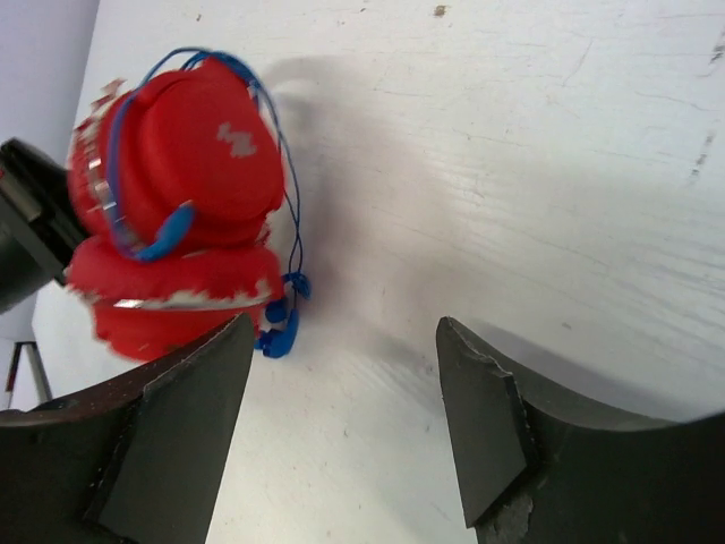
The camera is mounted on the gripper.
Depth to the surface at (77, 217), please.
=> 27.4 cm
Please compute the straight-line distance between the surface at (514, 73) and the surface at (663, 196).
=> 7.3 cm
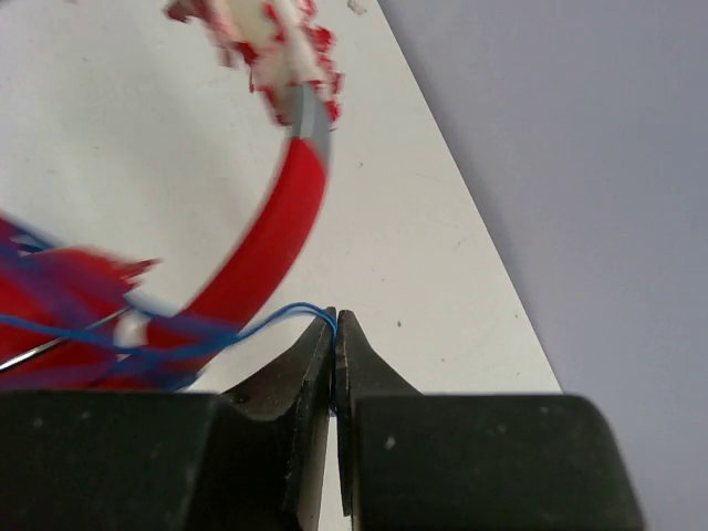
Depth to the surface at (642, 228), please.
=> 48.0 cm
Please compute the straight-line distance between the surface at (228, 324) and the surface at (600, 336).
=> 57.8 cm
